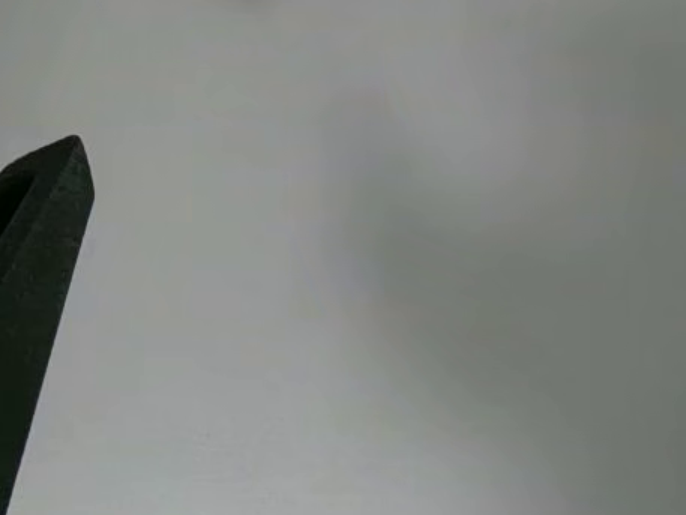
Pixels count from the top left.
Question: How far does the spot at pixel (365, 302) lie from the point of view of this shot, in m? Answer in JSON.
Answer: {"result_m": 0.266}

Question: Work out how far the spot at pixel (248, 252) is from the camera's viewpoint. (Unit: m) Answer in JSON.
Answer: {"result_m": 0.272}

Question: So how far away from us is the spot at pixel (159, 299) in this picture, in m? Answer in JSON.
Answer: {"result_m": 0.272}

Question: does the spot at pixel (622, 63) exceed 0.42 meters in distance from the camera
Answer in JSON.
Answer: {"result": false}

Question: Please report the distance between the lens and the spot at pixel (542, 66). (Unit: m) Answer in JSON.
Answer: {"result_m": 0.270}

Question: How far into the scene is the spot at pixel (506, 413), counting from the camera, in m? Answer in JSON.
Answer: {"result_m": 0.258}

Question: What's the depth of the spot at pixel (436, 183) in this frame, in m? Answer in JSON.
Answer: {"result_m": 0.269}

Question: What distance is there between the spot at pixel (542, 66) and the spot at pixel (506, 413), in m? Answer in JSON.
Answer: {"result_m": 0.096}

